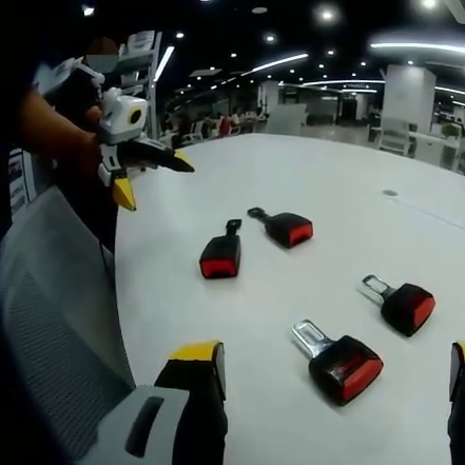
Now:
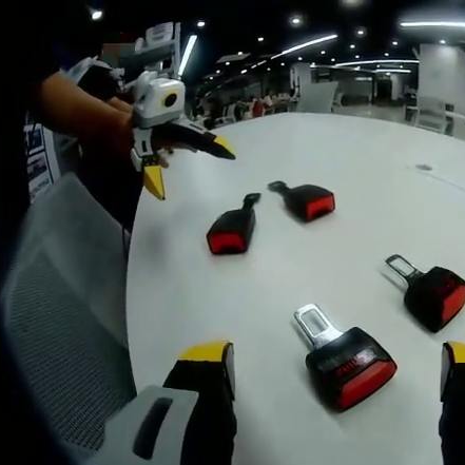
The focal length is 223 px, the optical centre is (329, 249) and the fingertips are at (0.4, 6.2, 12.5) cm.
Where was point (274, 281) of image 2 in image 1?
[267, 301]
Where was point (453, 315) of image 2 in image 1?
[423, 322]
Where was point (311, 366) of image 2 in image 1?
[314, 369]
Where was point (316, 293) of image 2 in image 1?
[305, 310]
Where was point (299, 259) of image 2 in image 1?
[287, 282]
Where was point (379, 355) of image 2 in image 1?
[369, 355]
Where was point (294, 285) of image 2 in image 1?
[284, 304]
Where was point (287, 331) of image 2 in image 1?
[285, 343]
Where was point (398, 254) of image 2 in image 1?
[372, 274]
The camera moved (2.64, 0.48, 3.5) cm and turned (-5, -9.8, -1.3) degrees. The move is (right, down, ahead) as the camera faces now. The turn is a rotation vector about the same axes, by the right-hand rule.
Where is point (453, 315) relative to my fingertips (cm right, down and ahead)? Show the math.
Match in image 1: (423, 322)
Lens distortion: too large to triangulate
Estimated depth ≈ 16.9 cm
Right of the camera ≈ 11.0 cm
Down from the camera ≈ 5.9 cm
Offset = (right, down, depth) - fingertips = (11.0, 5.9, 16.9) - (0.4, 6.2, 12.5) = (10.6, -0.3, 4.4) cm
Is that point where the fingertips would close? no
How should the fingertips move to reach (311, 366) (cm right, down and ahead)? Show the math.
Match in image 1: (314, 369)
Lens distortion: large, but it mostly cancels out here
With the camera's turn undone = (314, 369) rotated by (5, 9.8, 1.3) degrees = (350, 345)
Disparity in x = 350 - 311 = 39 px
Pixels from centre = 350 - 329 = 21 px
Depth = (focal length × move right - pixels from centre × move ahead) / disparity = (223 × 2.64 - 21 × 3.5) / 39 = (588.72 - 73.5) / 39 = 515.22 / 39 = 13.2 cm
Right of the camera ≈ -1.2 cm
Down from the camera ≈ 7.7 cm
Offset = (right, down, depth) - fingertips = (-1.2, 7.7, 13.2) - (0.4, 6.2, 12.5) = (-1.6, 1.5, 0.7) cm
Is that point where the fingertips would close? maybe
